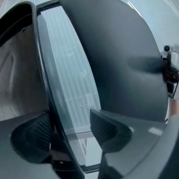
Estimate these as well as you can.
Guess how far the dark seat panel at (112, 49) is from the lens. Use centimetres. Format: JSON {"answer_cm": 24.5}
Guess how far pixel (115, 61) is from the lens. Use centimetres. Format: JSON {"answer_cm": 25.3}
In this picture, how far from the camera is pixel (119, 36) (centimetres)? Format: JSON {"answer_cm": 24.2}
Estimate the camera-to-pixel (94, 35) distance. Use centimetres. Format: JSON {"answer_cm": 23.1}
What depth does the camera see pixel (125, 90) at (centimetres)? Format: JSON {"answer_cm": 26.6}
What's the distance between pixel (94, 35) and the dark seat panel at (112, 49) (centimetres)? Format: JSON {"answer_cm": 8.8}
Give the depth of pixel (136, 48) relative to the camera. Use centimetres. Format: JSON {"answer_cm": 25.4}
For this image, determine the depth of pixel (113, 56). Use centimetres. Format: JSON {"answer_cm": 24.9}
